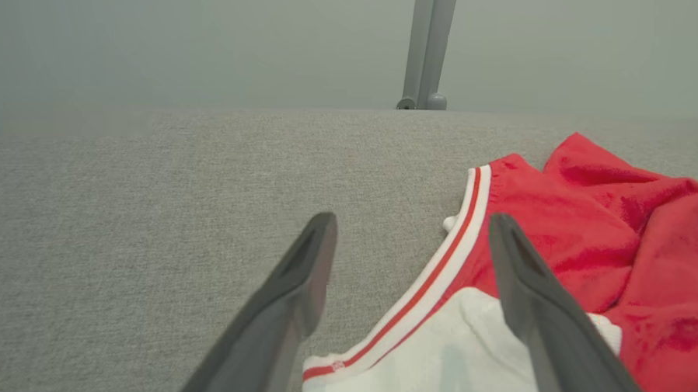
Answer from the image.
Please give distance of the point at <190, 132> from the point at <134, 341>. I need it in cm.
18.2 cm

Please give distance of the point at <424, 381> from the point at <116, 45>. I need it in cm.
65.1 cm

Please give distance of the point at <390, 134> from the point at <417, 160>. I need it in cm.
4.8 cm

